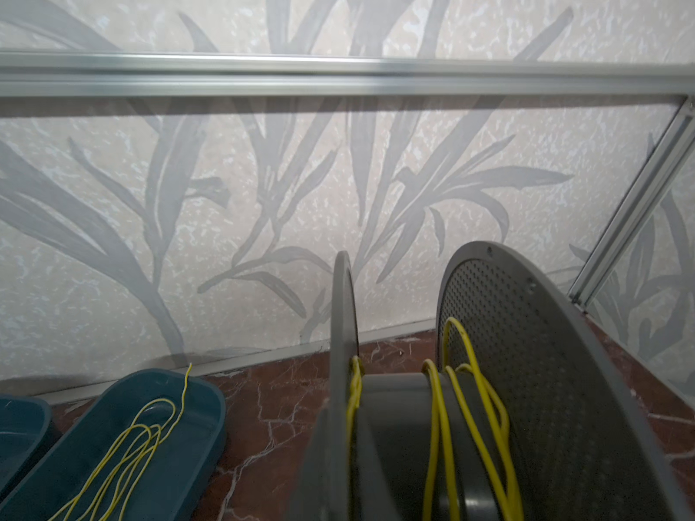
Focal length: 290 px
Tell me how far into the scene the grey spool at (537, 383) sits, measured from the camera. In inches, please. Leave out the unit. 3.7
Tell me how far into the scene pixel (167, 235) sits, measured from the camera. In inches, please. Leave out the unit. 14.4
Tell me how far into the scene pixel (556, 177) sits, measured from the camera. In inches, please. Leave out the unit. 19.0
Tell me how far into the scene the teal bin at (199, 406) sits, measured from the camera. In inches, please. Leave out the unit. 15.3
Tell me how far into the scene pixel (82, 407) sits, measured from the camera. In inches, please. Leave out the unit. 16.4
